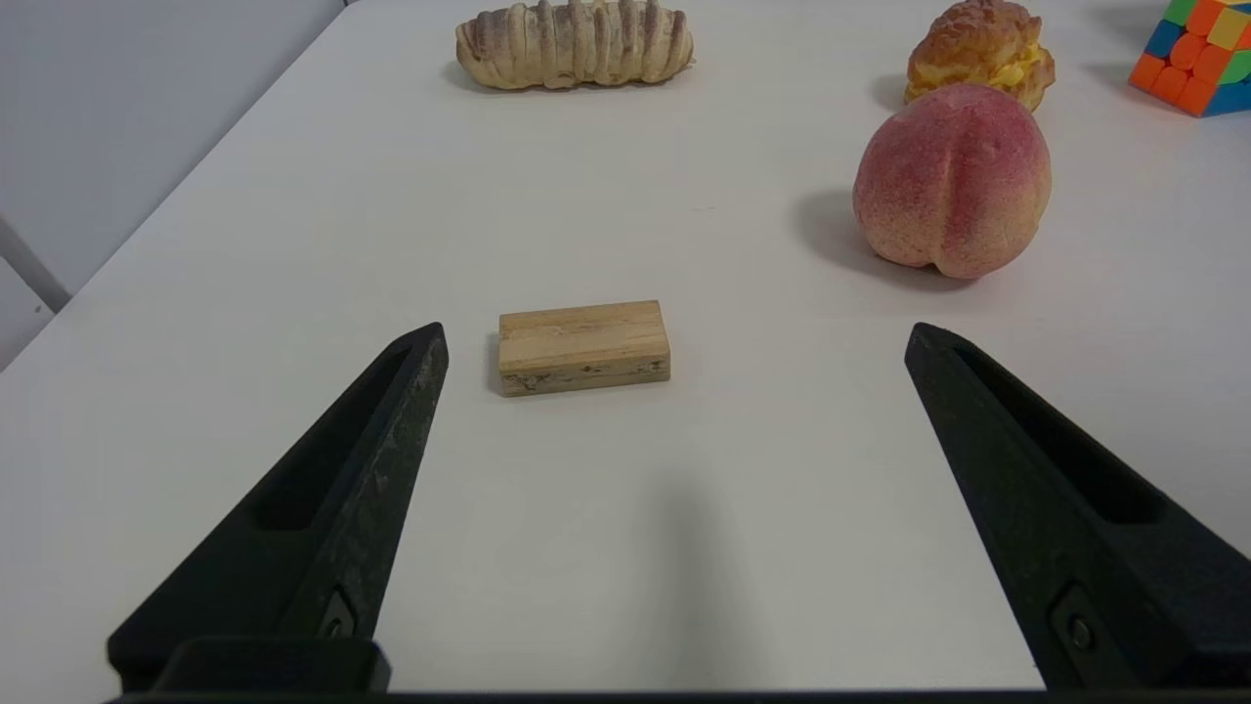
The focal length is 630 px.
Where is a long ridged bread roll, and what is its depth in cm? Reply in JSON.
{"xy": [574, 44], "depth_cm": 39.3}
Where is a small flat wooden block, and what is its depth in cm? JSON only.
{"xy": [582, 347], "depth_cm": 22.6}
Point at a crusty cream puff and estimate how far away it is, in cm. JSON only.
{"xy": [980, 50], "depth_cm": 33.9}
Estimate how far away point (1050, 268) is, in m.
0.275
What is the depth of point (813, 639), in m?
0.171
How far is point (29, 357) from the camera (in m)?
0.253
